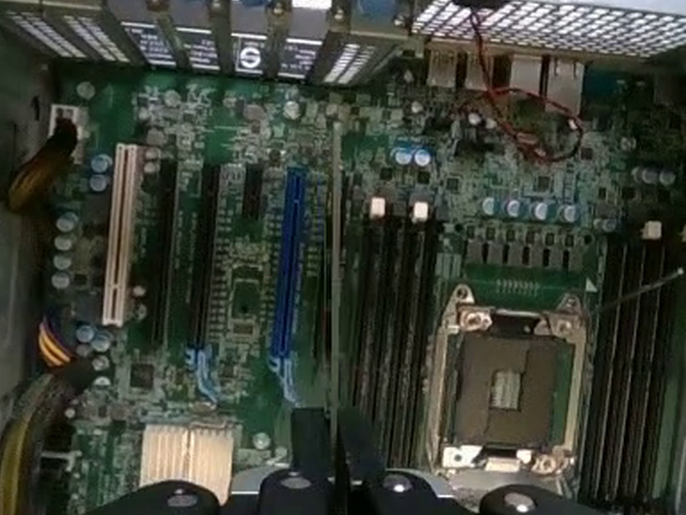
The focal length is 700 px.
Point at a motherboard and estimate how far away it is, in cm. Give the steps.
Location: (277, 248)
Endpoints: (47, 290), (649, 280)
Size in pixels = sqrt((649 - 47)^2 + (290 - 280)^2) = 602 px
Physical size: about 30.2 cm
Depth = focal length * physical size / size in pixels = 700 * 30.2 / 602 = 35.1 cm
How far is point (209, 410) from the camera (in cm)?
34.9
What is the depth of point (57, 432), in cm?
34.6
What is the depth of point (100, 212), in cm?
34.4
